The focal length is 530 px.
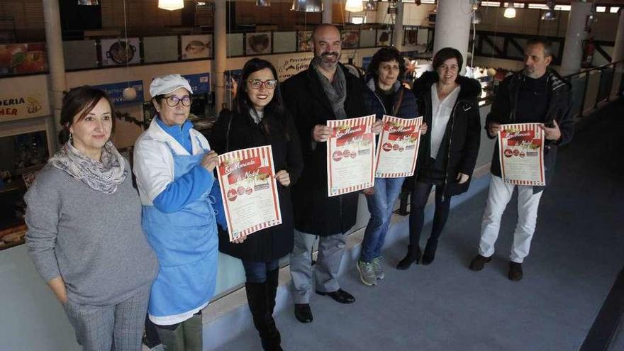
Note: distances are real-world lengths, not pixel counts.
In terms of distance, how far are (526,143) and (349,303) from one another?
1692 mm

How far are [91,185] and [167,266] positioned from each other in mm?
524

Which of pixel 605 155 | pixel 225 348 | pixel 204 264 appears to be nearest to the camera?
pixel 204 264

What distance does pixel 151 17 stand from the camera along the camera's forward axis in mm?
16000

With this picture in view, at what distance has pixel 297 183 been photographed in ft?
10.2

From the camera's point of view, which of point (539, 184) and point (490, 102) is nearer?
point (539, 184)

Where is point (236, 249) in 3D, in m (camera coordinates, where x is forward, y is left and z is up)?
(2.71, 0.39, -0.38)

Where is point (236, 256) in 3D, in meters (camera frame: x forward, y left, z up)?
(2.73, 0.39, -0.42)

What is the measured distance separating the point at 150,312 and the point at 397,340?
62.2 inches

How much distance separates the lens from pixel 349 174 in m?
3.14

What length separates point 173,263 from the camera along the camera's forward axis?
7.39 feet

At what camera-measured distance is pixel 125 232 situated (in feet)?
6.68

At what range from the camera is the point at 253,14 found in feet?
62.7

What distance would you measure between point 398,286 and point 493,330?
2.39 feet

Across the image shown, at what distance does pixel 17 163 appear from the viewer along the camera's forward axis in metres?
10.7

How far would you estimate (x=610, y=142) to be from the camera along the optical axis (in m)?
8.20

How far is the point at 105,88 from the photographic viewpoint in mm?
11344

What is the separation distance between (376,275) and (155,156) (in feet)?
7.27

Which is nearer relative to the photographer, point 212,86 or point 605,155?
point 605,155

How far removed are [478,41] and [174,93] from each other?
24.5 metres

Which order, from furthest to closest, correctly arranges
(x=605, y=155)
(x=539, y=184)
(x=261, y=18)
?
(x=261, y=18), (x=605, y=155), (x=539, y=184)

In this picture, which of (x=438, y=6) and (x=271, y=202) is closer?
(x=271, y=202)

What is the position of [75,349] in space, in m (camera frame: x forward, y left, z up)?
(2.45, 1.09, -0.81)
